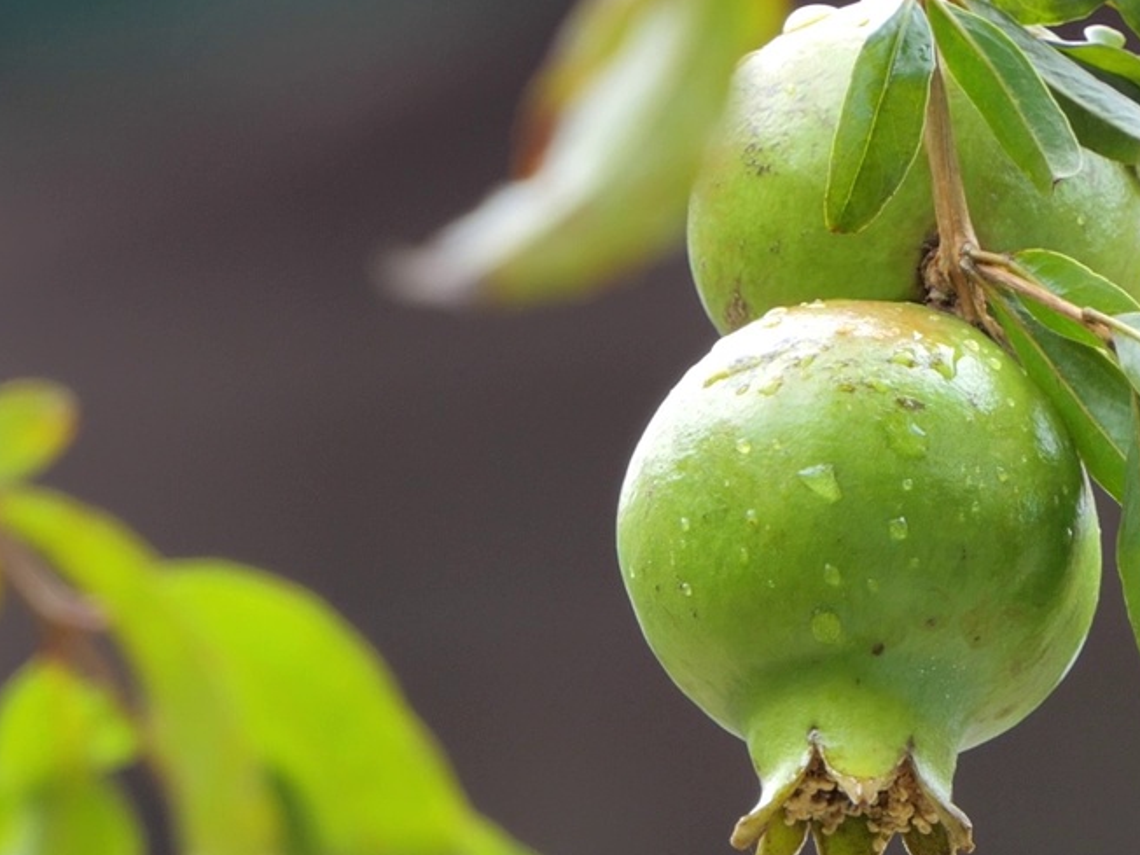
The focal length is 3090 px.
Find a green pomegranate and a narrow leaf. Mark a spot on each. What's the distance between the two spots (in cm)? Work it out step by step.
Green pomegranate: pixel (861, 572), depth ≈ 43.1 cm
Narrow leaf: pixel (882, 119), depth ≈ 43.1 cm
Offset across the image ≈ 6.3 cm
Depth offset = 43.1 - 43.1 = 0.0 cm
Straight-line distance = √(offset across the image² + depth offset²) = √(6.3² + 0.0²) = 6.3 cm
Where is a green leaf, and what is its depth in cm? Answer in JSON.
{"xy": [182, 766], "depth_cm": 29.0}
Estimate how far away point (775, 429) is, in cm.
43.4
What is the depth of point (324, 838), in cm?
30.8
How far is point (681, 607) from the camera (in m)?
0.44
